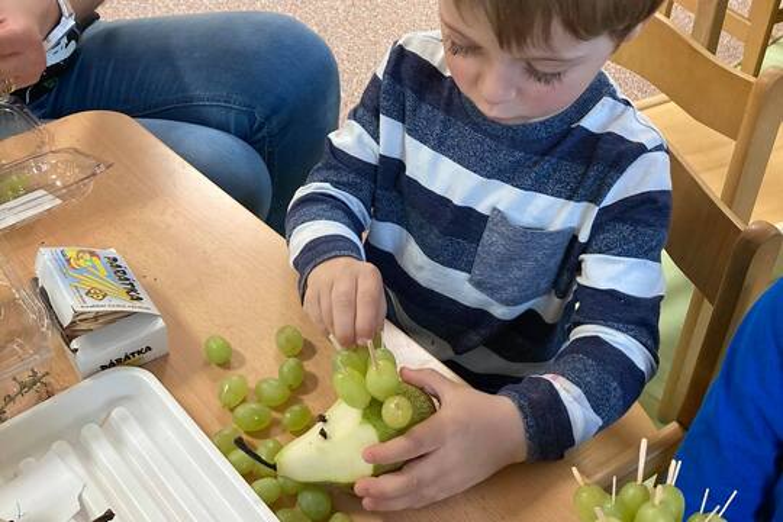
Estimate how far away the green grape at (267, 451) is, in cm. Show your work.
Opposite edges: (258, 442), (277, 453)
Real size ~ 1.8 cm
Apparent size = sqrt((277 - 258)**2 + (453 - 442)**2) = 22 px
Focal length ~ 850 px
Depth = focal length * real size / apparent size = 850 * 1.8 / 22 = 69.5 cm
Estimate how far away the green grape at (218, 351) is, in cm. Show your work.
Opposite edges: (218, 335), (218, 366)
Real size ~ 2.8 cm
Apparent size = 366 - 335 = 31 px
Depth = focal length * real size / apparent size = 850 * 2.8 / 31 = 76.8 cm
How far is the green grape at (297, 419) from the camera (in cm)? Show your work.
Opposite edges: (283, 427), (310, 409)
Real size ~ 2.7 cm
Apparent size = sqrt((310 - 283)**2 + (427 - 409)**2) = 32 px
Depth = focal length * real size / apparent size = 850 * 2.7 / 32 = 71.7 cm
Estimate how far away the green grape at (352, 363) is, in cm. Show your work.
Opposite edges: (332, 362), (367, 362)
Real size ~ 2.8 cm
Apparent size = 367 - 332 = 35 px
Depth = focal length * real size / apparent size = 850 * 2.8 / 35 = 68.0 cm
